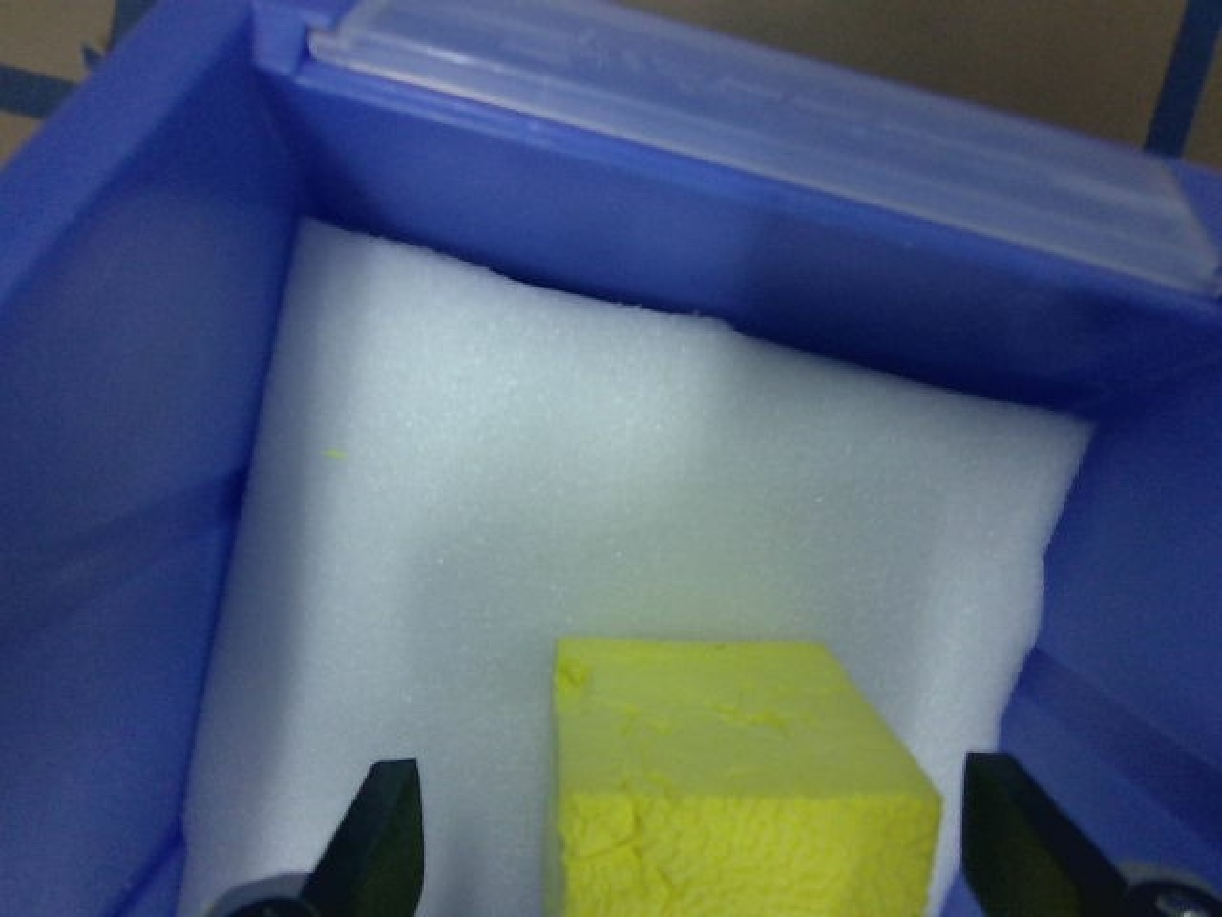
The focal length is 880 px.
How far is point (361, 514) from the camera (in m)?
0.190
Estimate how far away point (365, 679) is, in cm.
19.9
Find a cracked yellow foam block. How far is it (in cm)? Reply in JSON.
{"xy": [732, 782], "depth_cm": 14.1}
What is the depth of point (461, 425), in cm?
18.5
